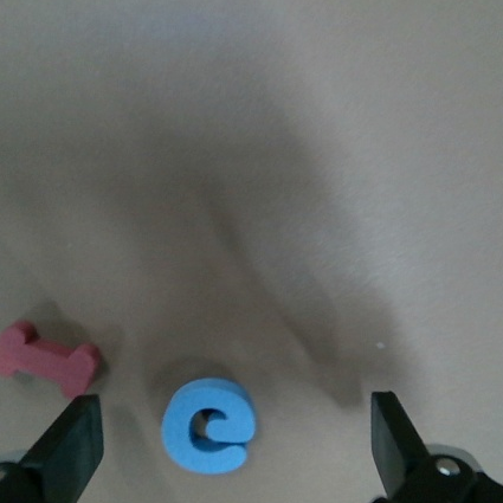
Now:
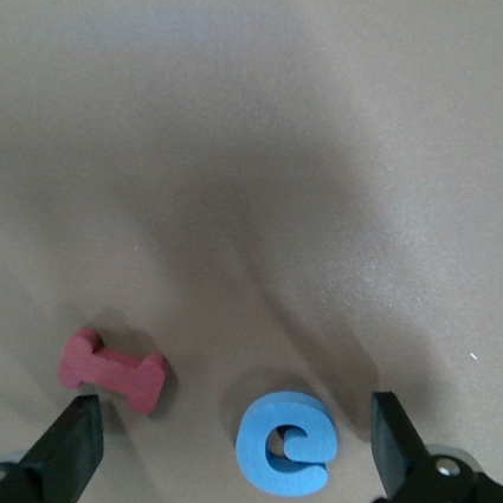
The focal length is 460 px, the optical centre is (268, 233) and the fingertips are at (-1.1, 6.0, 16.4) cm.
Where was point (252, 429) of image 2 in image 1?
[177, 413]
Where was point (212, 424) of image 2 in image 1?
[139, 407]
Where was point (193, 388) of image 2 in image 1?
[122, 375]
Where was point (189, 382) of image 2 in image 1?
[119, 369]
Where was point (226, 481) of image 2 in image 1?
[151, 460]
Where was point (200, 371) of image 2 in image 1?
[130, 358]
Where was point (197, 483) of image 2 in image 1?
[126, 463]
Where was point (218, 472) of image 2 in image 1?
[143, 453]
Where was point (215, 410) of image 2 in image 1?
[143, 394]
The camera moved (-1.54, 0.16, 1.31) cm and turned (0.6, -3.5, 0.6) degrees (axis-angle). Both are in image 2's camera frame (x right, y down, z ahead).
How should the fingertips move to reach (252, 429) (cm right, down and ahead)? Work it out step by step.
In image 1: (177, 413)
Lens distortion: small
Corrected for the turn = (177, 413) rotated by (-0.6, 3.5, -0.6) degrees = (207, 418)
Parallax in x = 207 − 252 = -45 px
Pixels from centre = 207 − 268 = -61 px
Depth = (focal length × move right − pixels from centre × move ahead) / parallax = (460 × (-1.54) − (-61) × 1.31) / (-45) = (-708.4 − (-79.91)) / (-45) = -628.49 / (-45) = 14.0 cm
Right of the camera = (x − centre x) × depth / focal length = (252 − 268) × 14.0 / 460 = -0.5 cm
Down from the camera = (y − centre y) × depth / focal length = (429 − 233) × 14.0 / 460 = 6.0 cm
From the fingertips = (right, down, depth) − fingertips = (-0.5, 6.0, 14.0) − (-1.1, 6.0, 16.4) = (0.6, 0.0, -2.4) cm
Between the fingers? yes
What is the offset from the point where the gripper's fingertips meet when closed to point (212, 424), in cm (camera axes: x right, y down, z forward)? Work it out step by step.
In image 1: (139, 407)
Lens distortion: small
Corrected for the turn = (139, 407) rotated by (-0.6, 3.5, -0.6) degrees = (170, 411)
Parallax in x = 170 − 212 = -42 px
Pixels from centre = 170 − 268 = -98 px
Depth = (focal length × move right − pixels from centre × move ahead) / parallax = (460 × (-1.54) − (-98) × 1.31) / (-42) = (-708.4 − (-128.38)) / (-42) = -580.02 / (-42) = 13.8 cm
Right of the camera = (x − centre x) × depth / focal length = (212 − 268) × 13.8 / 460 = -1.7 cm
Down from the camera = (y − centre y) × depth / focal length = (424 − 233) × 13.8 / 460 = 5.7 cm
From the fingertips = (right, down, depth) − fingertips = (-1.7, 5.7, 13.8) − (-1.1, 6.0, 16.4) = (-0.6, -0.3, -2.6) cm
Between the fingers? maybe
